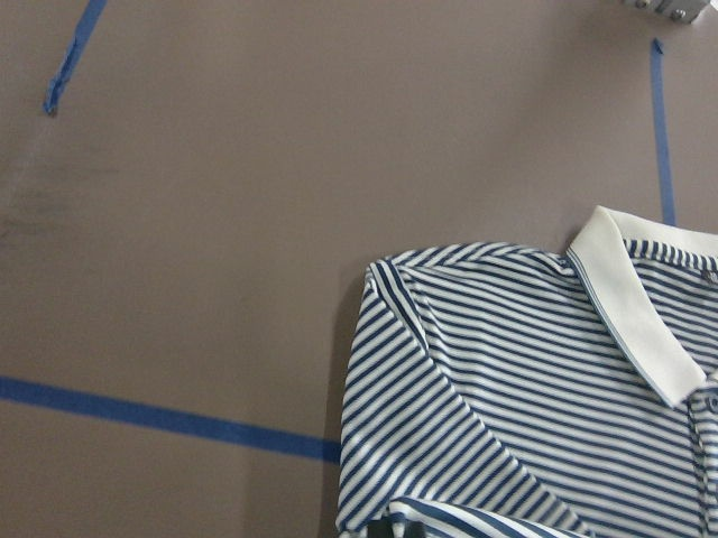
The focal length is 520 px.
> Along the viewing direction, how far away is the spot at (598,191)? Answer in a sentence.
Along the camera's viewing axis, the spot at (598,191) is 355 millimeters out.
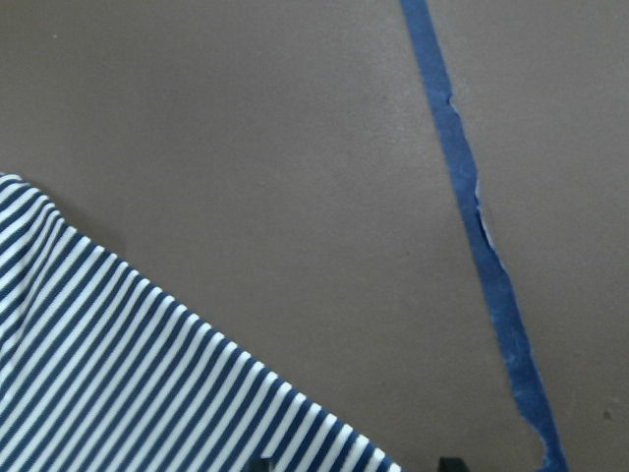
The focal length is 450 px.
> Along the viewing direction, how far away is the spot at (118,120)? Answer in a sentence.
Along the camera's viewing axis, the spot at (118,120) is 203 millimeters out.
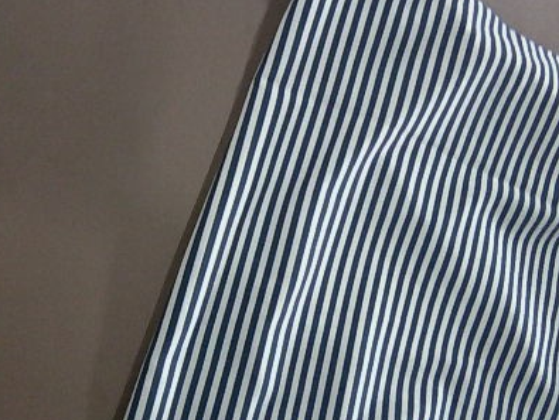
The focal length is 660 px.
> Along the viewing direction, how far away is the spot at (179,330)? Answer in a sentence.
Along the camera's viewing axis, the spot at (179,330) is 283 millimeters out.
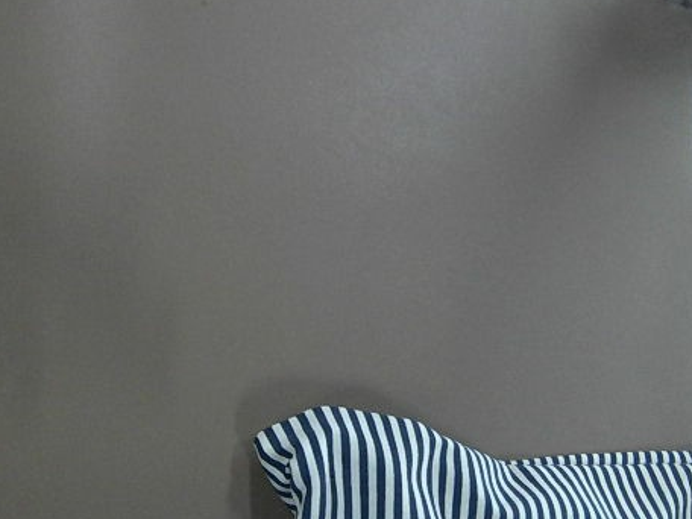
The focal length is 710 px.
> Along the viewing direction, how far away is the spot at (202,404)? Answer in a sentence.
Along the camera's viewing axis, the spot at (202,404) is 266 millimeters out.
